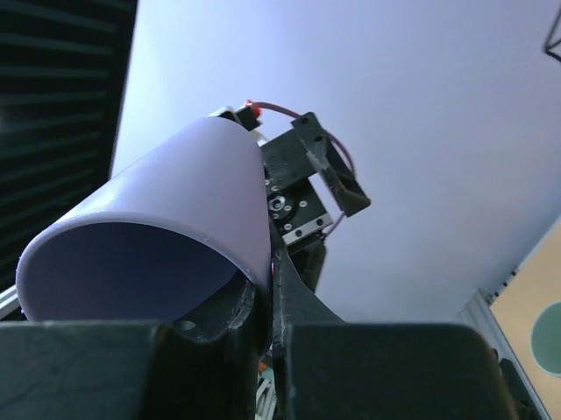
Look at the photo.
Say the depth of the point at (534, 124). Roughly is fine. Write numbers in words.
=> Sixty-one centimetres
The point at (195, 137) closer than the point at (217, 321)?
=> No
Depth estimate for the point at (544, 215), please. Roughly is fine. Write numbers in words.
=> Sixty-seven centimetres
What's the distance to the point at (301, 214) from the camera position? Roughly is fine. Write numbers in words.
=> Thirty-one centimetres
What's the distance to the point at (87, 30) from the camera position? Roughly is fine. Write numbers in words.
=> Two hundred eighteen centimetres
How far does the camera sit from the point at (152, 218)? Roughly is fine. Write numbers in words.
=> Ten centimetres
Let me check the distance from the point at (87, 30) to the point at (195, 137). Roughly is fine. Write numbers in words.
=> Two hundred sixty centimetres
